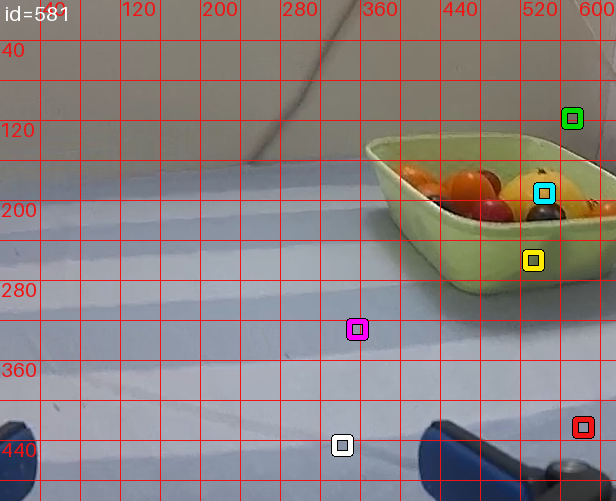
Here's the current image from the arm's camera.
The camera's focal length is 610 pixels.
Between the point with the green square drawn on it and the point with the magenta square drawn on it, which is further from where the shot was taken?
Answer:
The point with the green square drawn on it is further.
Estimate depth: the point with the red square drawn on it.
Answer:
Maybe 0.266 m.
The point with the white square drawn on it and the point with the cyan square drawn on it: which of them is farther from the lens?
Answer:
Looks like the point with the cyan square drawn on it.
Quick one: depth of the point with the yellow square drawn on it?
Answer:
That's 0.350 m.
